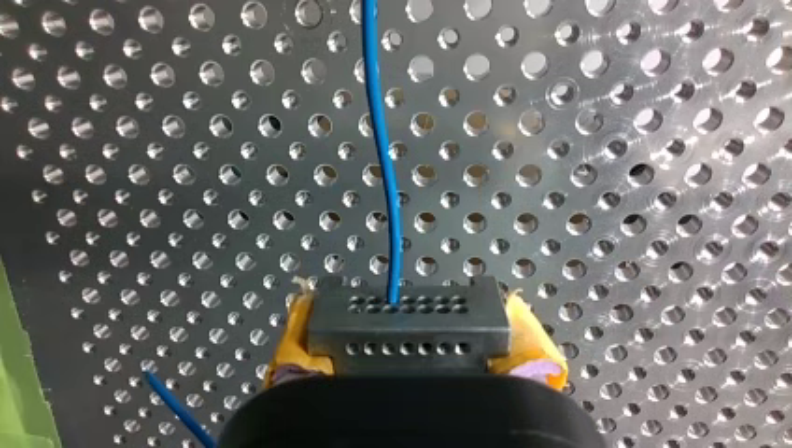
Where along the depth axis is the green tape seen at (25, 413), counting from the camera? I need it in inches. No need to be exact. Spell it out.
twelve inches

